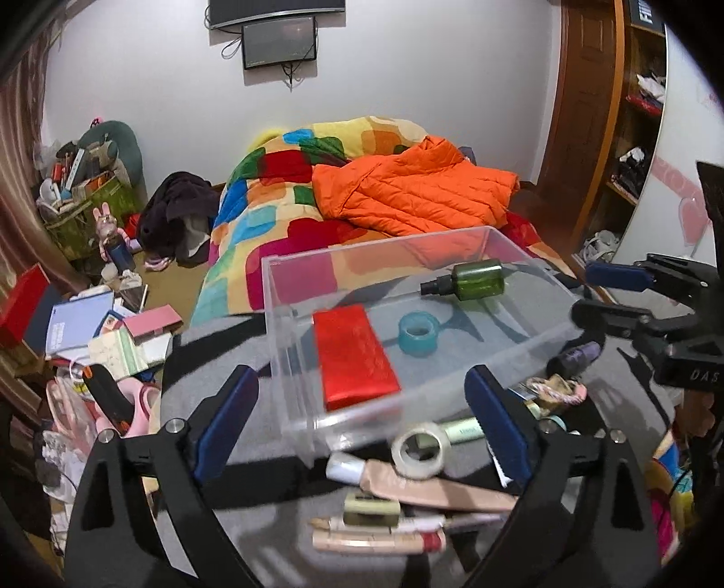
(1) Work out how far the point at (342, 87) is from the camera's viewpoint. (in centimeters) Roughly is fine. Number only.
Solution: 130
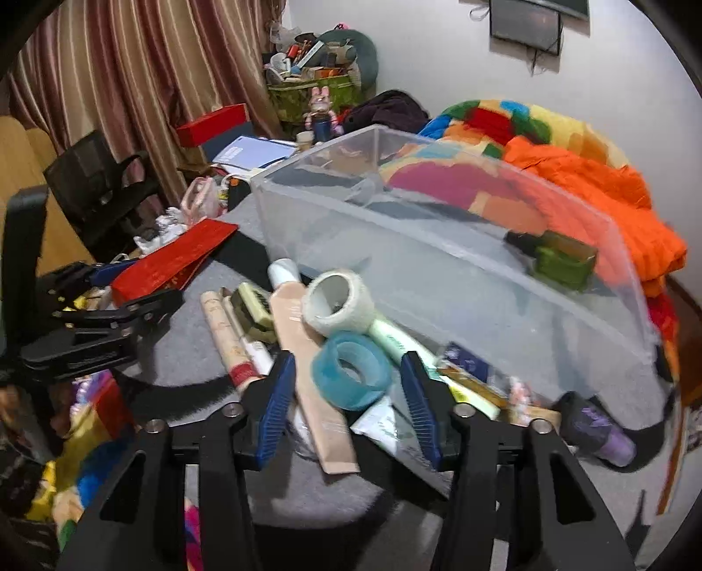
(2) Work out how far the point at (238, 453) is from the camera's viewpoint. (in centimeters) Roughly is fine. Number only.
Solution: 6
